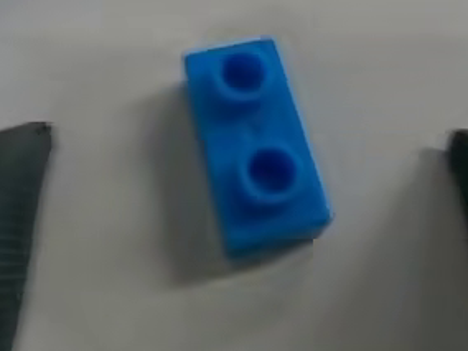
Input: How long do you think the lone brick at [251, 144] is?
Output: 3.2 cm
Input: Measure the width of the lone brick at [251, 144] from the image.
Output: 1.6 cm
